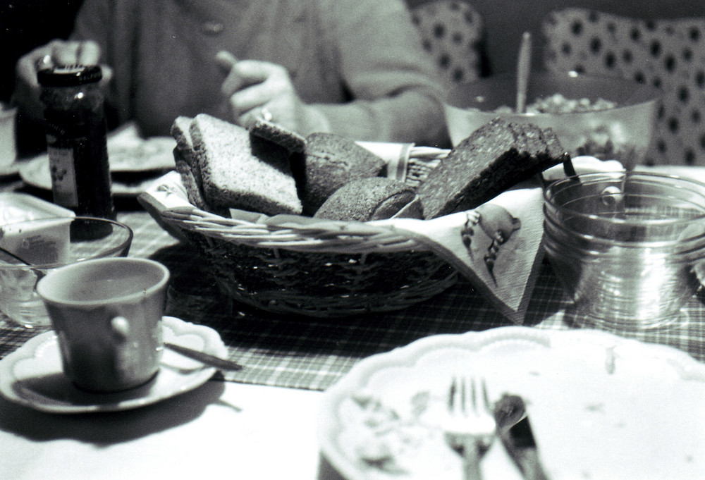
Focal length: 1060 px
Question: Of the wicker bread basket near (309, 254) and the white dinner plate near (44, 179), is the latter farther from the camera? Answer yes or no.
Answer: yes

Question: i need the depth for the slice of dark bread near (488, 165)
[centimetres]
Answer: 89.8

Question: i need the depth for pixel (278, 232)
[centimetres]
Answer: 82.0

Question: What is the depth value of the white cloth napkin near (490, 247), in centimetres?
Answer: 86.0

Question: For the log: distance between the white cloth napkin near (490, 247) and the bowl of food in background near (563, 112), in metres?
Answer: 0.269

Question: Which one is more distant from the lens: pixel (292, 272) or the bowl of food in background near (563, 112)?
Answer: bowl of food in background near (563, 112)

